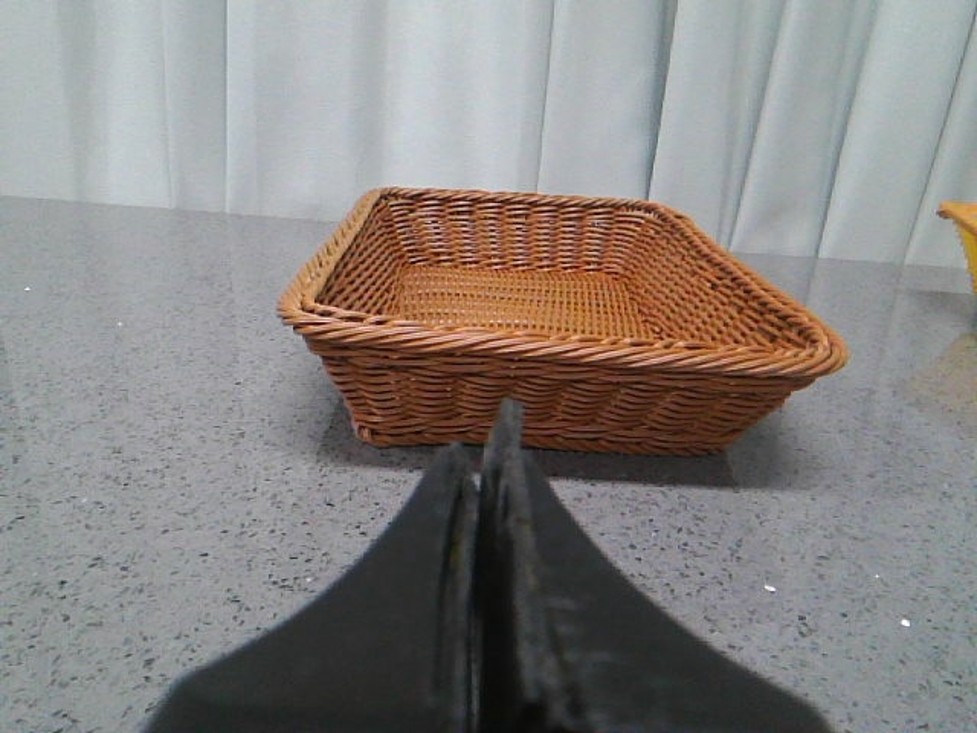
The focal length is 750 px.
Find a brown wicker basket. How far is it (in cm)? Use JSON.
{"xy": [565, 399], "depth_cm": 31.6}
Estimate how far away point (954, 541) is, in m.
0.30
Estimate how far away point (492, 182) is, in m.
0.77
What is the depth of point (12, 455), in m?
0.31
